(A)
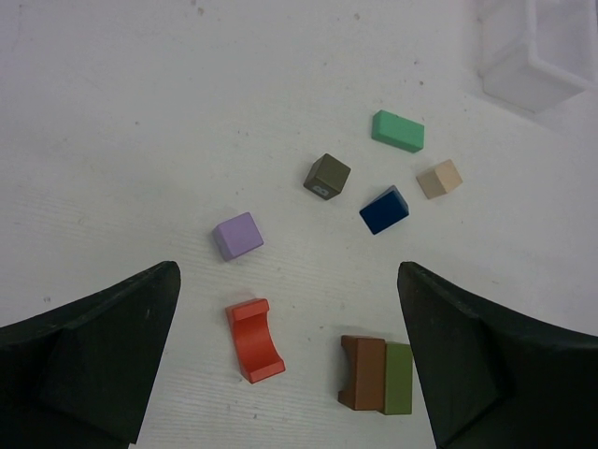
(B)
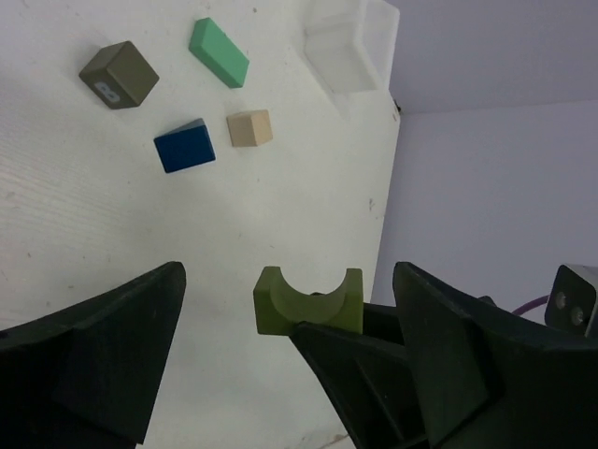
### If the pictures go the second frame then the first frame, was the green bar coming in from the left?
yes

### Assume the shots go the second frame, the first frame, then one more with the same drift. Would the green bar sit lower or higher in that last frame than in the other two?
lower

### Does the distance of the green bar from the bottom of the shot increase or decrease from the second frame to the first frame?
decrease

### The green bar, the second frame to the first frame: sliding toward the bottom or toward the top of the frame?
toward the bottom

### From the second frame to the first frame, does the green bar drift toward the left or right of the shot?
right

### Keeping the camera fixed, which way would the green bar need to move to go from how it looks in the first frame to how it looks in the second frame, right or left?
left

